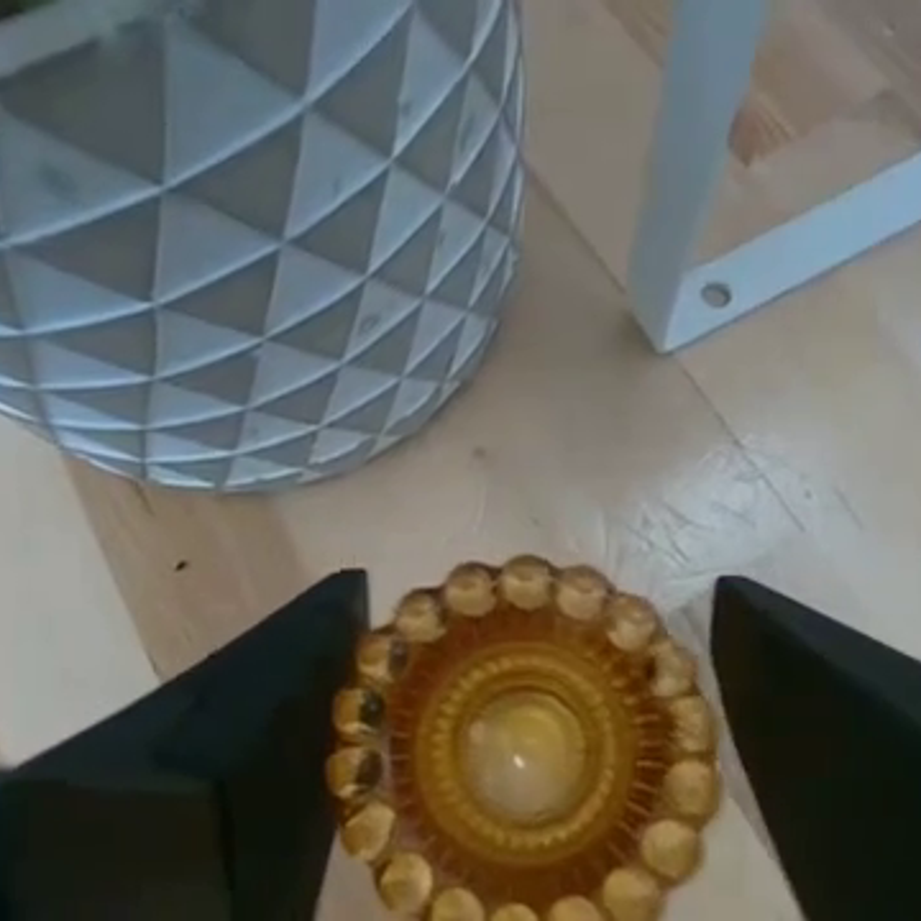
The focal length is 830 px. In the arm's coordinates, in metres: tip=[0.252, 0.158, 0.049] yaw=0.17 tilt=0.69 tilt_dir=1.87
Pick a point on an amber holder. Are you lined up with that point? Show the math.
Amber holder: pixel (523, 738)
Where the gripper would land if it went straight down: (544, 605)
Error right in the picture ≈ -0.002 m
Error up in the picture ≈ -0.017 m
Picture right, in the arm's axes = (cos(yaw), sin(yaw)) = (cos(0.17), sin(0.17)) = (0.986, 0.169)
Picture up, in the arm's axes = (-sin(yaw), cos(yaw)) = (-0.169, 0.986)
Move = error right × picture right + error up × picture up = -0.002 × (0.986, 0.169) + (-0.017) × (-0.169, 0.986) = (0.001, -0.017) m
Target = tip + move = (0.252, 0.158) + (0.001, -0.017) = (0.253, 0.141) m
Length of the move = √(0.001² + (-0.017)²) = 0.017 m
Lined up (within 0.02 m)? 0.017 < 0.02, so yes
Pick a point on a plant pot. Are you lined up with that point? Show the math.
Plant pot: pixel (134, 228)
Where the gripper would land if it went straight down: (544, 605)
Error right in the picture ≈ -0.042 m
Error up in the picture ≈ 0.035 m
Picture right, in the arm's axes = (cos(yaw), sin(yaw)) = (cos(0.17), sin(0.17)) = (0.986, 0.169)
Picture up, in the arm's axes = (-sin(yaw), cos(yaw)) = (-0.169, 0.986)
Move = error right × picture right + error up × picture up = -0.042 × (0.986, 0.169) + 0.035 × (-0.169, 0.986) = (-0.047, 0.027) m
Target = tip + move = (0.252, 0.158) + (-0.047, 0.027) = (0.205, 0.185) m
Length of the move = √((-0.047)² + 0.027²) = 0.054 m
Lined up (within 0.02 m)? 0.054 ≥ 0.02, so no
